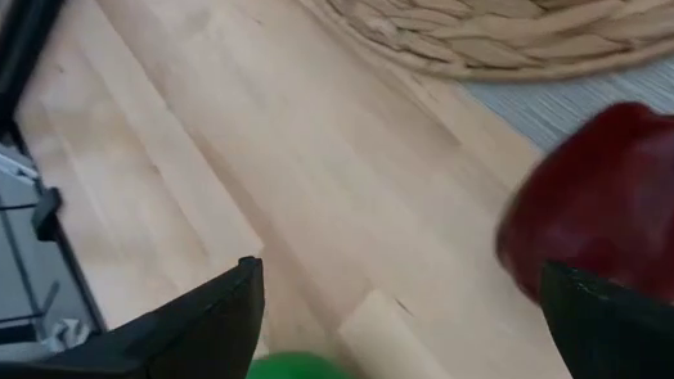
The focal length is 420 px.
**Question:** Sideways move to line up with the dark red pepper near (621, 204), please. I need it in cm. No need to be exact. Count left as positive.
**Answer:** -7

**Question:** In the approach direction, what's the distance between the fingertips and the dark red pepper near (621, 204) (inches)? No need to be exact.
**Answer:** 1

